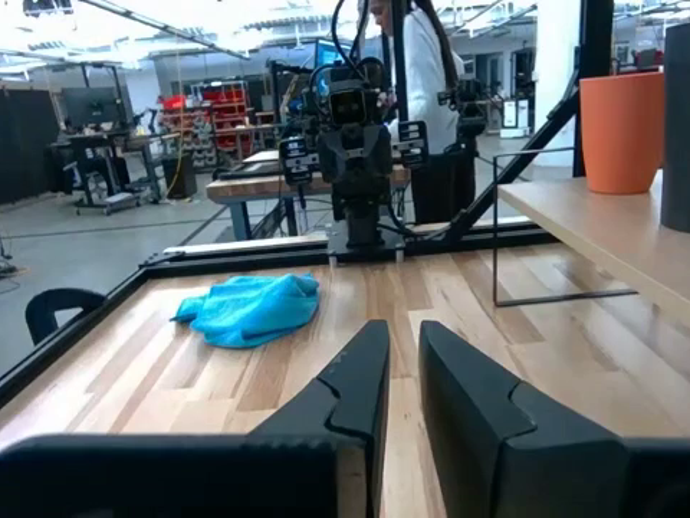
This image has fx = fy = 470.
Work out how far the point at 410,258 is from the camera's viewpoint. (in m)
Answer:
0.749 m, roughly.
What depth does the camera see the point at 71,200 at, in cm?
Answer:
Somewhere near 570.3 cm.
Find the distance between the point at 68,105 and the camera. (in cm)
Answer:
The depth is 481.9 cm.
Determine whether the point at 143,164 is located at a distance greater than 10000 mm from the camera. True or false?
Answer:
False.
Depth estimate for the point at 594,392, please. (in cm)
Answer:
Its depth is about 38.7 cm.
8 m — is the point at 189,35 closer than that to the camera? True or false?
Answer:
True.
